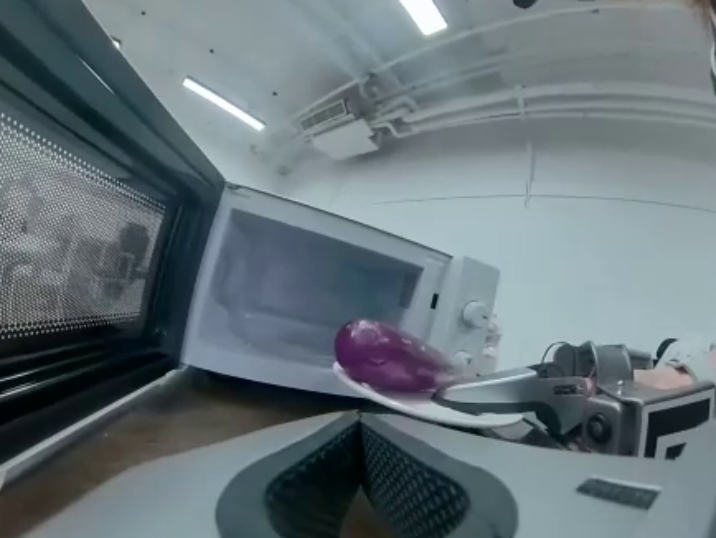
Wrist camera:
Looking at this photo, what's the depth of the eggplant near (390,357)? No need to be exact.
The camera is 7in from the eggplant near (390,357).
